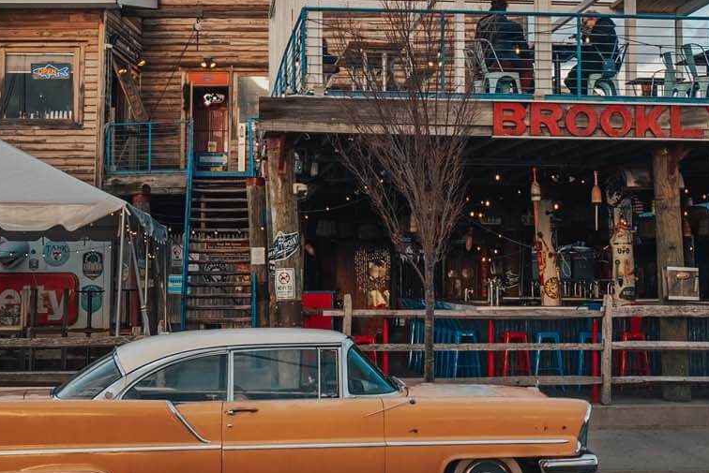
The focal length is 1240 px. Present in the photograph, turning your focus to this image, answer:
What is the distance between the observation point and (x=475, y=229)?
24.2 metres

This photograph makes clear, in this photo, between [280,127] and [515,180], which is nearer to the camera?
[280,127]

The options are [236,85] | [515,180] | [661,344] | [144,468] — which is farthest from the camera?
[236,85]

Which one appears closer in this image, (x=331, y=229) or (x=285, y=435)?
(x=285, y=435)

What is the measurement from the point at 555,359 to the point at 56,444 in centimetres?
906

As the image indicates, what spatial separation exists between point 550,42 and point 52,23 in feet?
39.8

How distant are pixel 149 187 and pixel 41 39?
13.3 ft

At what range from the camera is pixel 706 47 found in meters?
17.0

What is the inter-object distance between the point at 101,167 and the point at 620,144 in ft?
37.2

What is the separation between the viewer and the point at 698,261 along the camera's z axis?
952 inches

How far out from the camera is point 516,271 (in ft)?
80.3

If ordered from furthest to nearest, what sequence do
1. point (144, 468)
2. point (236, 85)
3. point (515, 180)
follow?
point (236, 85) → point (515, 180) → point (144, 468)

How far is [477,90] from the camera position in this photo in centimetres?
1635

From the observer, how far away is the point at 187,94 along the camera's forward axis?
1049 inches

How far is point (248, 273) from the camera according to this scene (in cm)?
2137

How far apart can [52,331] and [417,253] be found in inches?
267

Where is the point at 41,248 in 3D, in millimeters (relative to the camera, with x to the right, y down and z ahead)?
(-5926, 220, 23633)

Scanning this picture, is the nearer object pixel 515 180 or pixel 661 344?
pixel 661 344

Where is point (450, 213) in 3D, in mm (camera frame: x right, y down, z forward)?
(1086, -268, 13979)

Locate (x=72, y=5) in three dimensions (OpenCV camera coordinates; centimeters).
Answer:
(-551, -452, 2400)

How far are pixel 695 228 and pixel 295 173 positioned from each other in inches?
332

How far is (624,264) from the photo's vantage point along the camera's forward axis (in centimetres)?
1711

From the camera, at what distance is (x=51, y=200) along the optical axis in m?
13.6
